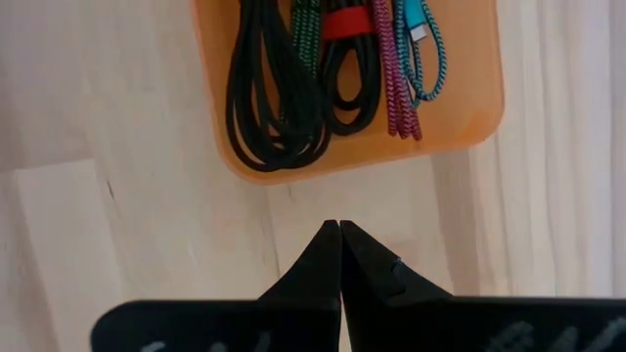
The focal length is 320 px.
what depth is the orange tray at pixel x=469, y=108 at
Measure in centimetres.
21.2 cm or so.

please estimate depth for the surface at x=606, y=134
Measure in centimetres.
23.5 cm.

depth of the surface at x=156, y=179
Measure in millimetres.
The depth is 182 mm.

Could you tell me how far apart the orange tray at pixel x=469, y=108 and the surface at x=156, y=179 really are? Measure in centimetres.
My estimate is 20.4 cm.

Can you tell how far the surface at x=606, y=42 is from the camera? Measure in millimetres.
226 mm, roughly.

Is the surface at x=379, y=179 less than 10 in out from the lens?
yep

